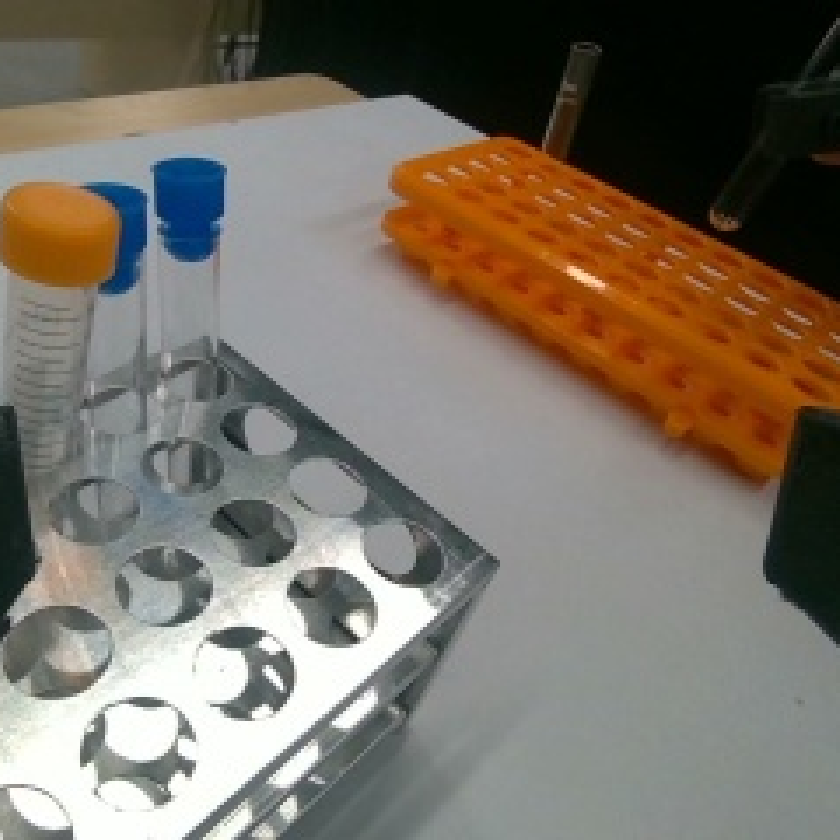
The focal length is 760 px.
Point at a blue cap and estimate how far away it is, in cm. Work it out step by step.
Location: (187, 176)
Endpoints: (190, 159), (190, 260)
Size in the image = 260 - 159 = 101 px
True size ≈ 2.2 cm
Distance = focal length · true size / size in the image = 760 · 2.2 / 101 = 16.6 cm
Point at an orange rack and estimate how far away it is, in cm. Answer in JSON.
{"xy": [698, 327], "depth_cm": 33.8}
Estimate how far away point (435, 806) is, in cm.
20.3
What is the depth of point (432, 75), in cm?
133.8
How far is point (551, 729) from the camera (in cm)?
22.8
